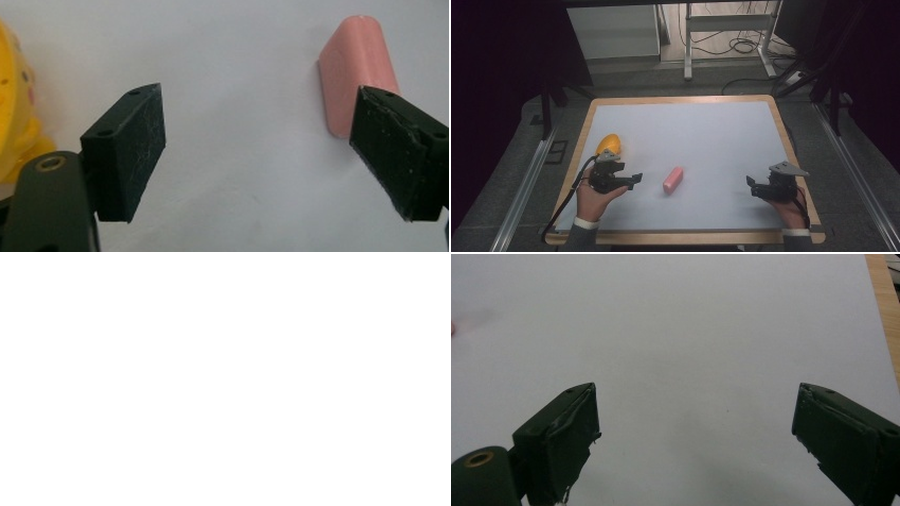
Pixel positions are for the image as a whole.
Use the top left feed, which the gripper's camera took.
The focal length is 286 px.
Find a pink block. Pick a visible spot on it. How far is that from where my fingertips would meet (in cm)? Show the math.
Where the fingertips would meet: pixel (253, 98), depth ≈ 10.8 cm
Pink block: pixel (356, 64), depth ≈ 18.2 cm
Forward = object depth - fingertip depth = 18.2 - 10.8 = 7.4 cm
Right of the fingertips ≈ 7.0 cm
Down from the fingertips ≈ -2.5 cm
Distance = √(forward² + right² + down²) = √(7.4² + 7.0² + (-2.5)²) = 10.5 cm
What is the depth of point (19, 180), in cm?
6.5
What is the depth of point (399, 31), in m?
0.275
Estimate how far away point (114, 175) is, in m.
0.075
